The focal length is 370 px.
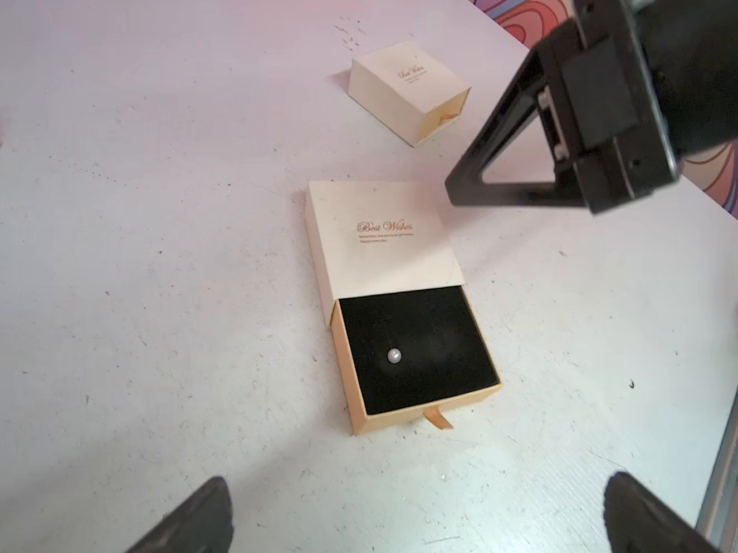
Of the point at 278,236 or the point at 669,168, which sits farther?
the point at 278,236

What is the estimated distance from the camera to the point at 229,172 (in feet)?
0.991

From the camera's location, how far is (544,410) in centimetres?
24.3

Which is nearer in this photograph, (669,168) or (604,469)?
(669,168)

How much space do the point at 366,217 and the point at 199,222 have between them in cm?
11.3

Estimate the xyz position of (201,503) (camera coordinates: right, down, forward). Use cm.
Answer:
(-3.7, 4.8, 8.9)

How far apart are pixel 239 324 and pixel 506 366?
18.0cm

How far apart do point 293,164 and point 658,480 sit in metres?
0.349

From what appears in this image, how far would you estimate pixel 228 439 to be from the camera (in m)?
0.202

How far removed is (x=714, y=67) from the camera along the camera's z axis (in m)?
0.109

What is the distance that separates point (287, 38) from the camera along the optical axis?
0.427 meters

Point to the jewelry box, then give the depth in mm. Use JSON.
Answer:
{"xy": [385, 237], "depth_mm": 254}

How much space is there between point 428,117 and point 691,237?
33.6cm

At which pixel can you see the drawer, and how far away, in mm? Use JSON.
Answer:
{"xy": [454, 359], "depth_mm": 223}

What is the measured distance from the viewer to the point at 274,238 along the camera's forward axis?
0.277 metres

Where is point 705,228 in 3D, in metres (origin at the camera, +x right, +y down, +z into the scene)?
(0.412, -0.055, 0.412)

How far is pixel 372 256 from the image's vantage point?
24.2 centimetres

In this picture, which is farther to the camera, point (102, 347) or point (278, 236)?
point (278, 236)

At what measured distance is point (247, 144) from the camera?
0.323m
